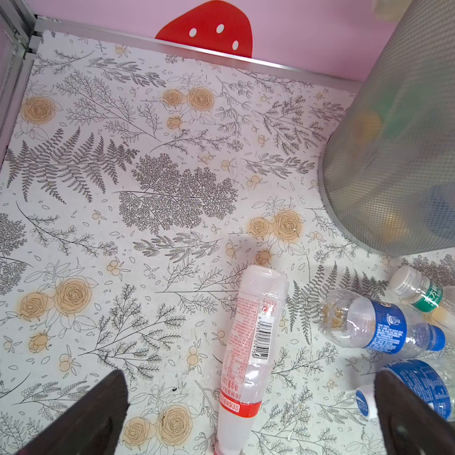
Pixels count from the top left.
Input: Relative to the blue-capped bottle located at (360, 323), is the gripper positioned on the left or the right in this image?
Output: left
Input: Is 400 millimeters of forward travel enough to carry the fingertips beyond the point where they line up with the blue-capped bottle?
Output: yes
